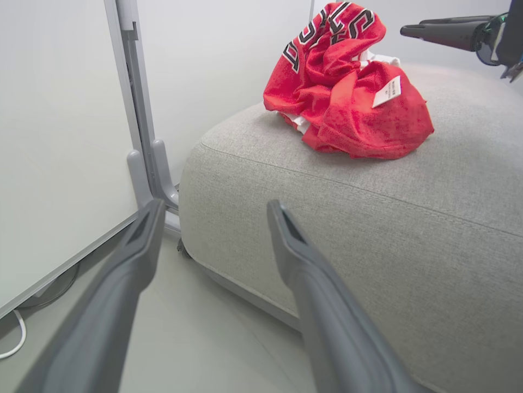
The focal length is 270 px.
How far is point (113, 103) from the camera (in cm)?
54.9
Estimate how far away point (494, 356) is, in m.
0.246
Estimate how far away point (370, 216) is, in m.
0.283
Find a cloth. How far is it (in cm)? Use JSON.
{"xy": [345, 96], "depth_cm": 28.5}
